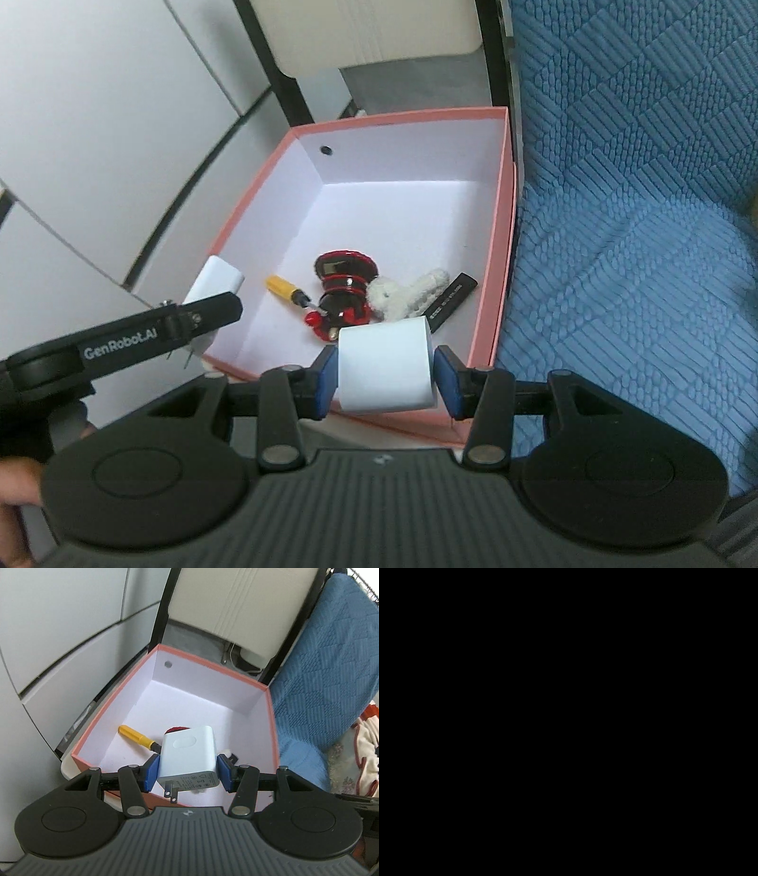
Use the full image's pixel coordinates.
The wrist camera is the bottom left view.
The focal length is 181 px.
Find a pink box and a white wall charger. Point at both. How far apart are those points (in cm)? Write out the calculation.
Pink box: at (272, 719), depth ≈ 36.5 cm
White wall charger: at (189, 754), depth ≈ 13.7 cm
Difference across the image ≈ 18.6 cm
Depth difference = 36.5 - 13.7 = 22.8 cm
Straight-line distance = √(difference across the image² + depth difference²) = √(18.6² + 22.8²) = 29.4 cm
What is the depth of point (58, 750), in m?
0.389
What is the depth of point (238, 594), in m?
0.318
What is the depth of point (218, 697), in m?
0.480
